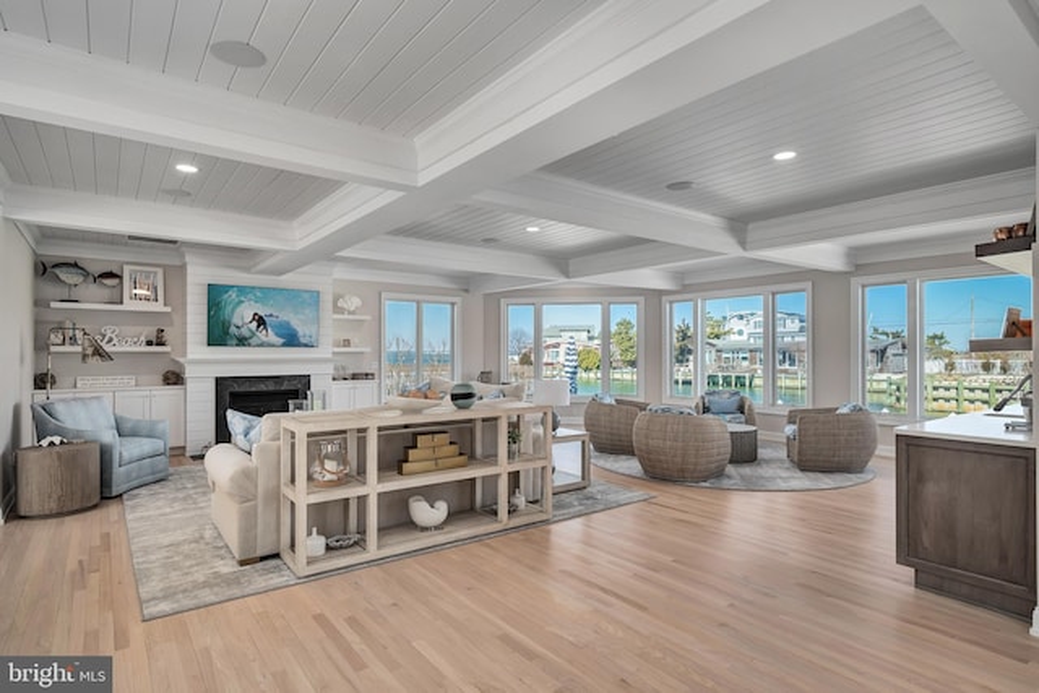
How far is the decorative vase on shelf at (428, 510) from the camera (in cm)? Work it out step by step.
Endpoints: (408, 512), (449, 512)
Actual size: about 28.0 cm
Size in the image = 449 - 408 = 41 px
Focal length: about 580 px
Depth = focal length * actual size / size in the image = 580 * 28.0 / 41 = 396.1 cm
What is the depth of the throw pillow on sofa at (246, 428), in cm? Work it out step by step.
Endpoints: (243, 412), (244, 451)
Actual size: about 28.6 cm
Size in the image = sqrt((244 - 243)^2 + (451 - 412)^2) = 39 px
Depth = focal length * actual size / size in the image = 580 * 28.6 / 39 = 425.3 cm
